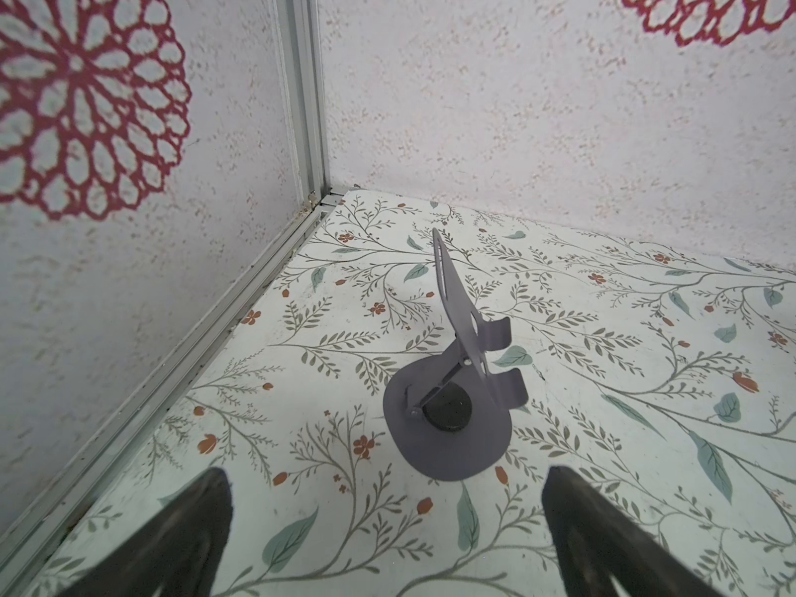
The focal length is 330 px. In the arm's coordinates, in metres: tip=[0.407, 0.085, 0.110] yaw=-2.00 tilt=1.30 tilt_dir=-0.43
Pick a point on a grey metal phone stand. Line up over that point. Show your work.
Grey metal phone stand: at (448, 403)
Spot straight below the gripper: (387, 574)
Error right in the image ≈ 0.041 m
Error up in the image ≈ 0.087 m
Image right, in the arm's axes = (cos(yaw), sin(yaw)) = (cos(-2.00), sin(-2.00)) = (-0.416, -0.909)
Image up, in the arm's axes = (-sin(yaw), cos(yaw)) = (0.909, -0.416)
Move = error right × image right + error up × image up = 0.041 × (-0.416, -0.909) + 0.087 × (0.909, -0.416) = (0.062, -0.073) m
Target = tip + move = (0.407, 0.085) + (0.062, -0.073) = (0.469, 0.012) m
Distance to move = √(0.062² + (-0.073)²) = 0.096 m
Lined up before moving (within 0.02 m)? 0.096 ≥ 0.02, so no
